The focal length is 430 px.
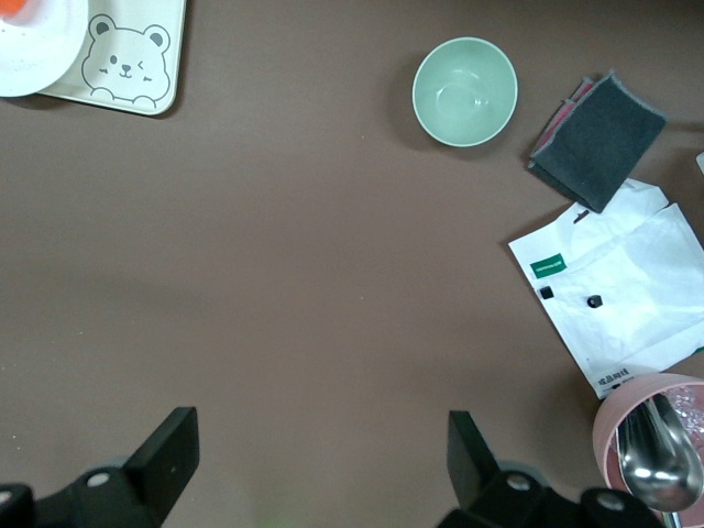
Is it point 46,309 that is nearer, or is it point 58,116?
point 58,116

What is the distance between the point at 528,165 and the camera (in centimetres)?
54.6

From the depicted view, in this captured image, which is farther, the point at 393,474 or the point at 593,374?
the point at 393,474

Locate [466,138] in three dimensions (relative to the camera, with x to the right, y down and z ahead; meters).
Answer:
(0.138, -0.158, 0.524)

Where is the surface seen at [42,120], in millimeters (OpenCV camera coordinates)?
(-416, -194, 562)

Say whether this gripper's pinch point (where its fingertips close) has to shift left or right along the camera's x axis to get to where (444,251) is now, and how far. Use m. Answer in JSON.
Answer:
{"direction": "right", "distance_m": 0.132}

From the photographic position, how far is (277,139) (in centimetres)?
55.7

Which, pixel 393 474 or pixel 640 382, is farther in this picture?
pixel 393 474

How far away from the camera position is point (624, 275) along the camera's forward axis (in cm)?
56.5

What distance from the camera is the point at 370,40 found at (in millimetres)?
532

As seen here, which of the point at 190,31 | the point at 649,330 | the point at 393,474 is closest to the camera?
the point at 190,31

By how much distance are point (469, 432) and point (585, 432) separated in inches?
23.64

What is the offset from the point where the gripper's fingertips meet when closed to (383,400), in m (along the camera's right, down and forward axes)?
(0.052, 0.136, 0.452)

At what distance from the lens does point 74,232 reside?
585 mm

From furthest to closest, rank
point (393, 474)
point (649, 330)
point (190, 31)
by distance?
point (393, 474) → point (649, 330) → point (190, 31)

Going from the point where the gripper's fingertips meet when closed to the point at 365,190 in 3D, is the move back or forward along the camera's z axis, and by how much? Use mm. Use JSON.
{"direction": "forward", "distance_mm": 400}

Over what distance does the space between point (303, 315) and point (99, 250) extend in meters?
0.297

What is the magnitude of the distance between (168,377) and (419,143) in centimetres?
48.6

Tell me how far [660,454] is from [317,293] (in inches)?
19.64

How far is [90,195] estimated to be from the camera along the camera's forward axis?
0.576 metres

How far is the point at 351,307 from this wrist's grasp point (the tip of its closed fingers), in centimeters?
42.9

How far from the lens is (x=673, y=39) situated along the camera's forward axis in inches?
20.43

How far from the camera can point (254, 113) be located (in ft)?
1.812

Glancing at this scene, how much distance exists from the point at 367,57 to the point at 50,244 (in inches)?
19.80

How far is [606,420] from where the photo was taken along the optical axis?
21.26 inches

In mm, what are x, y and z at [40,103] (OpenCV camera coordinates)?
(-417, -215, 559)

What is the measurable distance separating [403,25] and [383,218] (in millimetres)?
241
